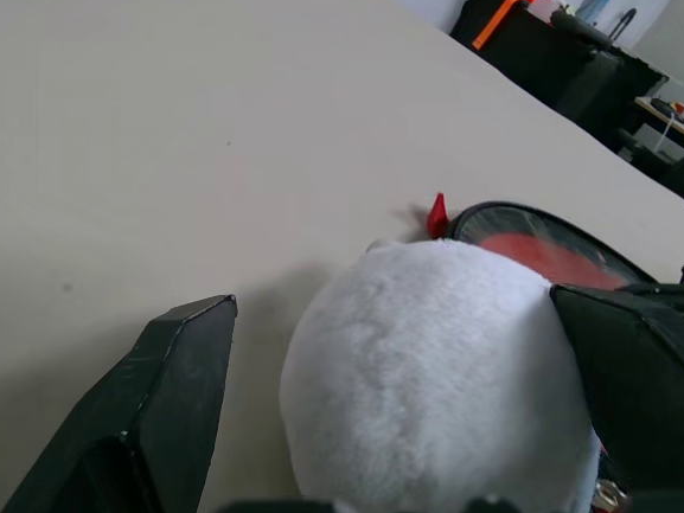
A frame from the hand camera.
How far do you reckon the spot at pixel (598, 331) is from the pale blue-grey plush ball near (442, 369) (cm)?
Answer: approx 2.9cm
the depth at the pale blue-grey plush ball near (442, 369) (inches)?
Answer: That's 3.3in.
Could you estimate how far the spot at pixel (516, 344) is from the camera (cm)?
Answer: It's roughly 9.1cm from the lens.
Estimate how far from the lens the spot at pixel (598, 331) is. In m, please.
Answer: It's roughly 0.085m from the lens.
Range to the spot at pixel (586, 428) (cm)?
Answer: Estimated at 8.7cm.
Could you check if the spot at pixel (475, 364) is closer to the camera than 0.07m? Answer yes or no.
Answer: No.
